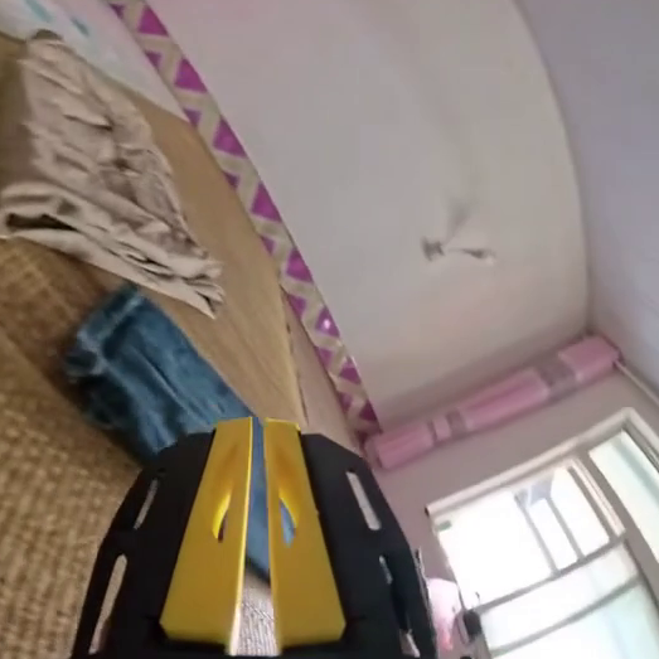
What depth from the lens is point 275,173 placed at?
82.36 inches

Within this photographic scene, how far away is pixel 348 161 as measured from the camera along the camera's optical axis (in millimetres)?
2137

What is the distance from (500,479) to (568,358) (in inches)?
48.98

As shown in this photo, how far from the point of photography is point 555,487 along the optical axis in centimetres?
232.3

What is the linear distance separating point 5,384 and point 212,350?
14.76 inches

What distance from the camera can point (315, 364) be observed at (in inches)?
84.36

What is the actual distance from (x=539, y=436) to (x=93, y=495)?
3104 mm

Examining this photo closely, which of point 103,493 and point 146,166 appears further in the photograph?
point 146,166

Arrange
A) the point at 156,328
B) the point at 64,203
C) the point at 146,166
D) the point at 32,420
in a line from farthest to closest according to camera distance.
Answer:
the point at 146,166
the point at 156,328
the point at 64,203
the point at 32,420

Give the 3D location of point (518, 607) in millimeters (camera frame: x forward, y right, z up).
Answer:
(1687, 1347, -1666)

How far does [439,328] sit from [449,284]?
0.36 meters

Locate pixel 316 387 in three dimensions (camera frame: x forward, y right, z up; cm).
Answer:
(164.8, -5.7, -26.6)

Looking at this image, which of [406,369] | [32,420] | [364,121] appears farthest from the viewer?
[406,369]

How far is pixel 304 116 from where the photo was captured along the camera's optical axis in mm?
1976

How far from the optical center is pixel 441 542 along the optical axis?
7.337ft

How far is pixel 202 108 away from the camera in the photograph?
71.93 inches

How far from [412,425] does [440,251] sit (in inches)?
54.57

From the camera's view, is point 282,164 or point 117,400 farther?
point 282,164

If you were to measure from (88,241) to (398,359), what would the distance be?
267.9 centimetres

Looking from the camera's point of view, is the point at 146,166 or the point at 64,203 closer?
the point at 64,203

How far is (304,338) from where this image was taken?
2.14m

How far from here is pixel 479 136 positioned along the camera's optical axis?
7.045 ft

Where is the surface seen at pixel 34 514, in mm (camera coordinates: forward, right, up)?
(131, -161, -94)
